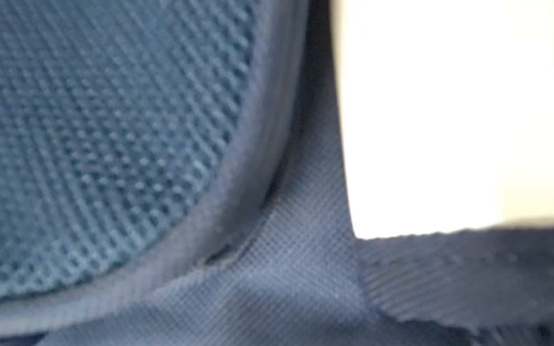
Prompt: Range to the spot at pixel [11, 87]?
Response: 7.0 centimetres

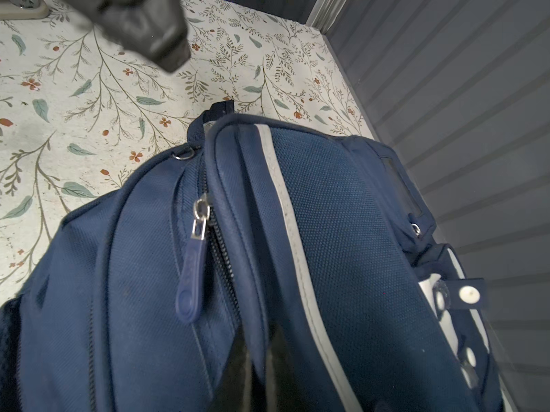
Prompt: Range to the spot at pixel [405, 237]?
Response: 22.5 centimetres

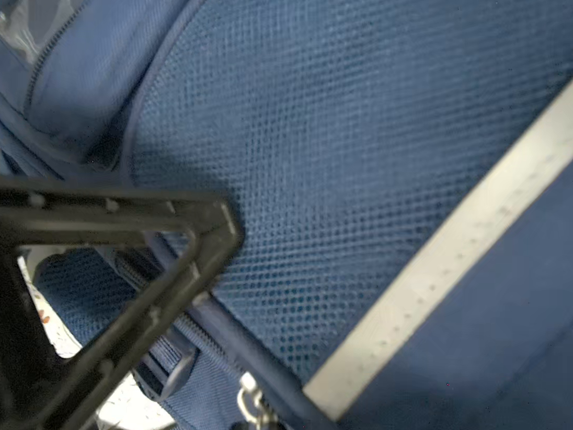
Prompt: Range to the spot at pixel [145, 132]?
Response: 11.4 centimetres

